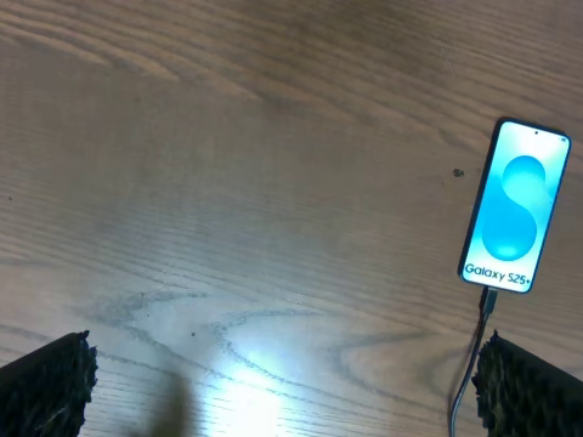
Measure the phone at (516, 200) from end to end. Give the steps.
Physical size ≈ 16.0 cm
Edges: (493, 287), (536, 125)
Apparent size = √((536 − 493)² + (287 − 125)²) = 168 px
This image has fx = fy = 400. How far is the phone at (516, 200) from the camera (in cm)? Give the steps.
Depth = focal length × physical size ÷ apparent size = 400 × 16.0 ÷ 168 = 38.1 cm
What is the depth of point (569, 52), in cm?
37.6
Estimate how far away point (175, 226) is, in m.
0.357
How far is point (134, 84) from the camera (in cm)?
34.3
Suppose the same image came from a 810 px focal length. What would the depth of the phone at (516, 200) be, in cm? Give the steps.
Depth = focal length × physical size ÷ apparent size = 810 × 16.0 ÷ 168 = 77.1 cm
